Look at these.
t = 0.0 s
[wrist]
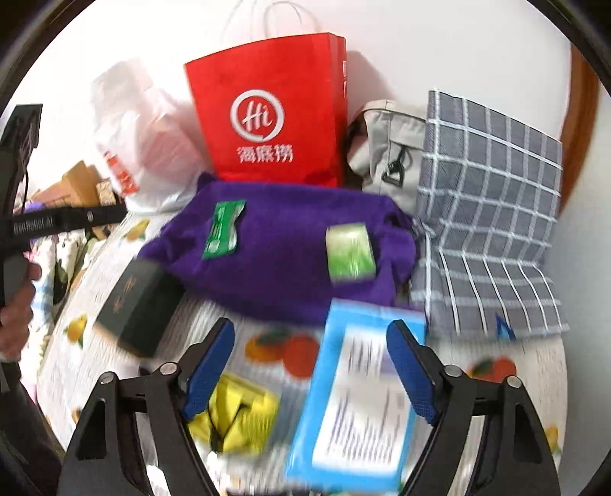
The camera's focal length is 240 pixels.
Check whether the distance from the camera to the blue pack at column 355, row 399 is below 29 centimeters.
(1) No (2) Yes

2

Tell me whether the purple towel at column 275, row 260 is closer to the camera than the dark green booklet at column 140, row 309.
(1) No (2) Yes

1

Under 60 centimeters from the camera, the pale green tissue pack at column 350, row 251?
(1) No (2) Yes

2

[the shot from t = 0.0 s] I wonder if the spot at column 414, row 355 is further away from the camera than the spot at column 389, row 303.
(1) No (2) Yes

1

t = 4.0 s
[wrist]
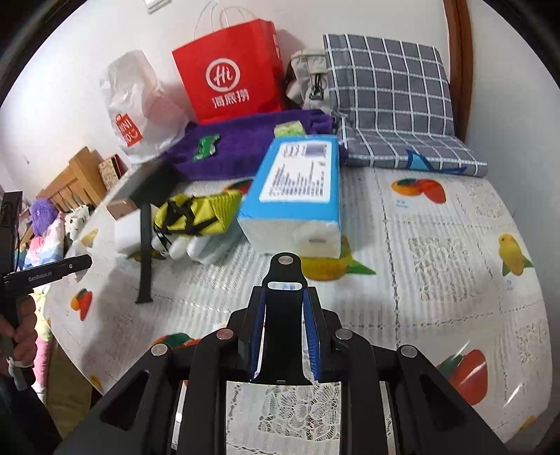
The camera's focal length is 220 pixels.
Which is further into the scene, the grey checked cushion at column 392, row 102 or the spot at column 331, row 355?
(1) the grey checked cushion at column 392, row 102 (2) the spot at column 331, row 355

1

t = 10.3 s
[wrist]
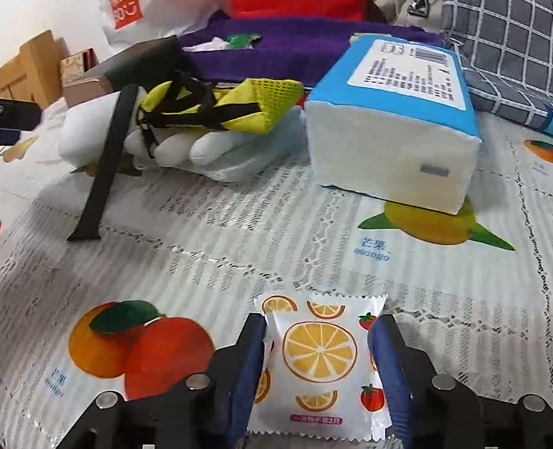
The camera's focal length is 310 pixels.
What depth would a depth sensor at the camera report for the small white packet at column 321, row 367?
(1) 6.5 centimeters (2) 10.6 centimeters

2

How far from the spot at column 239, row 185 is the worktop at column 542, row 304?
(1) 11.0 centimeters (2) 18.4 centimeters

2

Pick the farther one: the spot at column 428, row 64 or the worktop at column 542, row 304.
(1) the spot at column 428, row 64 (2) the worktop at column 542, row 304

1

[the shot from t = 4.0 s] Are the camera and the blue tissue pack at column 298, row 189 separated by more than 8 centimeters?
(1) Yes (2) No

1

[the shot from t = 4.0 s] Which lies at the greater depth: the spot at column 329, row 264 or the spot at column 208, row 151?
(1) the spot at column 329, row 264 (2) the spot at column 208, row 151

2

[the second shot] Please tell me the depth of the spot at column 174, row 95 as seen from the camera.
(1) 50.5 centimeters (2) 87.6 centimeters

1

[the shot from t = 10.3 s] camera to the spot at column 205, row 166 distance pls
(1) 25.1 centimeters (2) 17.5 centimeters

2

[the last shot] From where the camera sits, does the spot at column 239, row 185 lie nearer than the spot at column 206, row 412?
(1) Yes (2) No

2

